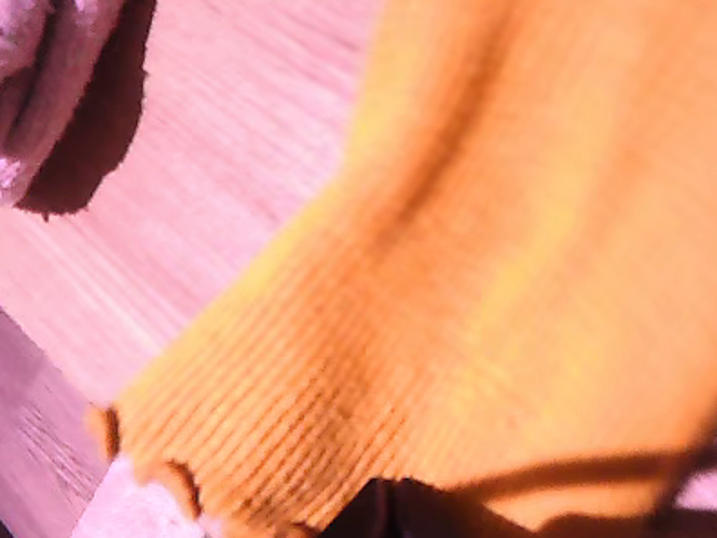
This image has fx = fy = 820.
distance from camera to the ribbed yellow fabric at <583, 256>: 4.7 inches
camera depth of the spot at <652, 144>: 4.6 inches
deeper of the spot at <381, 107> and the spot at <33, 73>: The spot at <33, 73>
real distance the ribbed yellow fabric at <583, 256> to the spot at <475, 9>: 1.7 inches
